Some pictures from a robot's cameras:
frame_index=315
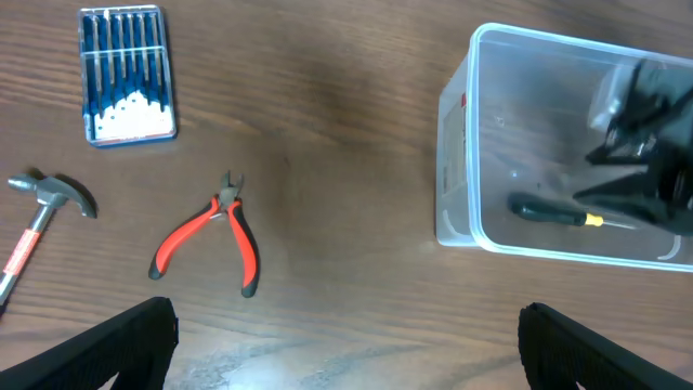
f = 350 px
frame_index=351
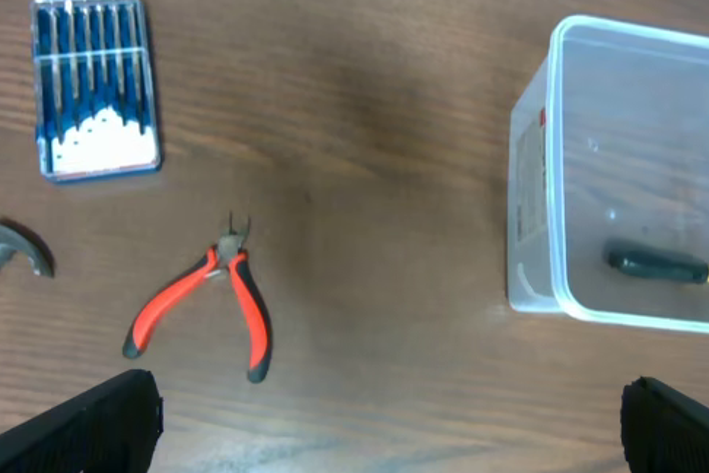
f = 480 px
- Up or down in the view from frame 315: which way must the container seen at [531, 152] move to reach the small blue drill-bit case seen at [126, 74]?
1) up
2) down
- 1
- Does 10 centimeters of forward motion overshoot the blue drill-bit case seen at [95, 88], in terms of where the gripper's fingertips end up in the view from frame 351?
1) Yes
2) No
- 2
